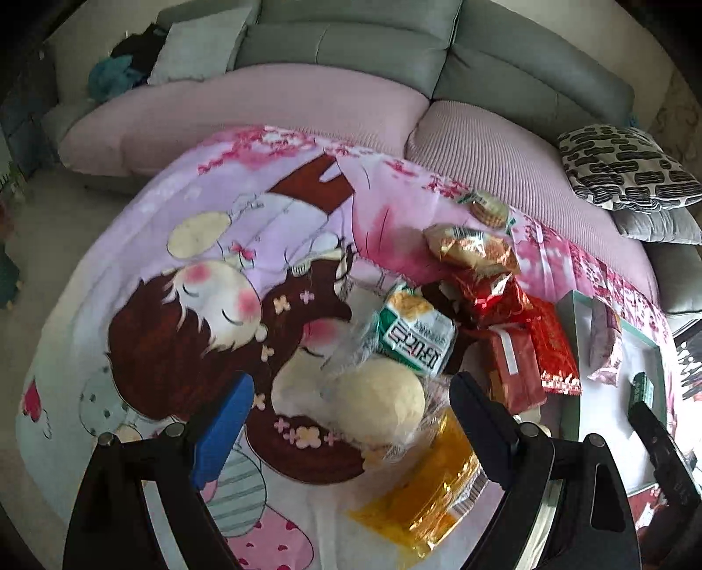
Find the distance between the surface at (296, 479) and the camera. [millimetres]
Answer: 148 millimeters
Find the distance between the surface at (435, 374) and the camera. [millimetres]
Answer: 173 millimeters
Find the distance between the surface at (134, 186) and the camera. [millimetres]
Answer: 573 millimeters
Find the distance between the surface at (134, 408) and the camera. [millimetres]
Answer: 142 millimeters
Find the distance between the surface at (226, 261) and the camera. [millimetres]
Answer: 211 millimeters
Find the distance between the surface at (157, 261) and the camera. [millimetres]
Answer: 201 millimeters
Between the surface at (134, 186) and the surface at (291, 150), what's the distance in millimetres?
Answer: 661 millimeters
